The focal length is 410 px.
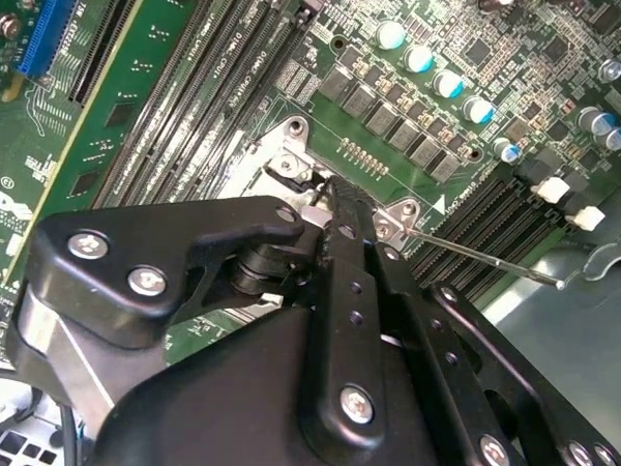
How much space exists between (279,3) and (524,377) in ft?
0.405

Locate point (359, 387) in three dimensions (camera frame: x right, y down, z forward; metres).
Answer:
(0.008, 0.025, 0.065)

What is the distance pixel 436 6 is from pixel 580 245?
4.38 inches

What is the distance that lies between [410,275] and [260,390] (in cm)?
6.9

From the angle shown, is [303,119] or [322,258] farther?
[303,119]

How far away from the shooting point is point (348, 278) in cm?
9.4

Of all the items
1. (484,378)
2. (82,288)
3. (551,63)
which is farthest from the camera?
(551,63)

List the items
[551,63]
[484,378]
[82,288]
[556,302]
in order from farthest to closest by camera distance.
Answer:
[556,302] > [551,63] > [484,378] > [82,288]

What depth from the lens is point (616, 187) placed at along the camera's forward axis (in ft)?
0.530

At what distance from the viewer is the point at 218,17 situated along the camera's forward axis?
0.134 metres

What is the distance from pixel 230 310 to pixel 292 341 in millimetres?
120

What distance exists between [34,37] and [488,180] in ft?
0.545

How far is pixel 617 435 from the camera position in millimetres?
122

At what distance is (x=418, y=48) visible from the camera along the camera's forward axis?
0.435 feet

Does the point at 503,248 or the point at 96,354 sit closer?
the point at 96,354

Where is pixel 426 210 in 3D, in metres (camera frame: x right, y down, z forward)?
(0.048, -0.009, 0.167)

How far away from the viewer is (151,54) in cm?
12.7

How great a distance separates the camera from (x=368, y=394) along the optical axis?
0.065m

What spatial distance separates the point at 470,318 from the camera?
0.112 m

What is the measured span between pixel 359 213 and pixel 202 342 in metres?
0.110

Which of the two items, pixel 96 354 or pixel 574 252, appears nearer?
pixel 96 354

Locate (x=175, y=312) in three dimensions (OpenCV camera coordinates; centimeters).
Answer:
(-2.3, 1.3, 7.0)

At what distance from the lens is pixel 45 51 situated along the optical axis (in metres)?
0.137
